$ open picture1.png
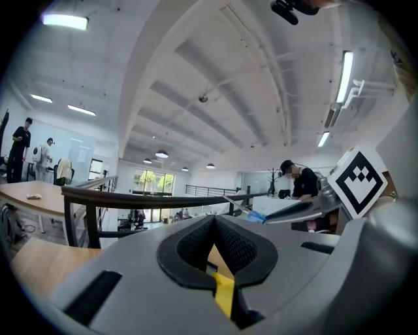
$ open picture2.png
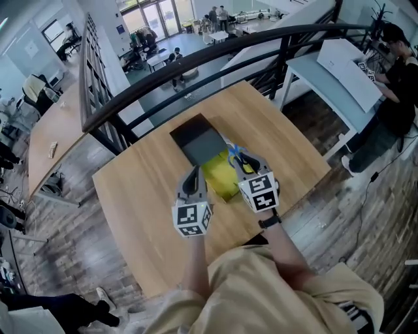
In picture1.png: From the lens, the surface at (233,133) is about 4.58m away.
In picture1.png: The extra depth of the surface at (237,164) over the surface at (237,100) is 3.03m.
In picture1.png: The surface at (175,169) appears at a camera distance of 6.54m.
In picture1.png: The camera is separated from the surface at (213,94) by 2.47m.
